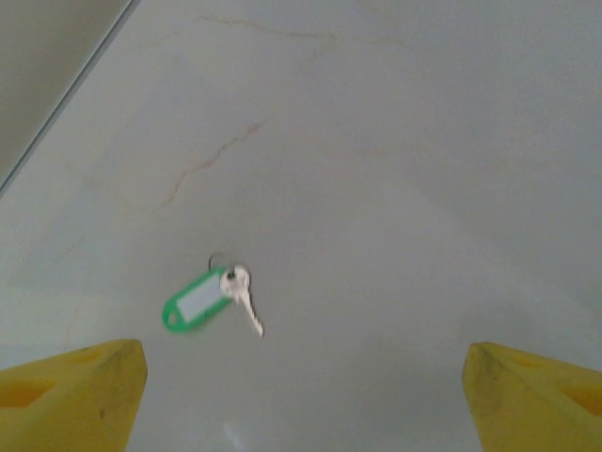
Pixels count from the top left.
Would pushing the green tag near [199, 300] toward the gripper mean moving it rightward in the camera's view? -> yes
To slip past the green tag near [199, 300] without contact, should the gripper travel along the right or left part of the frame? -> right
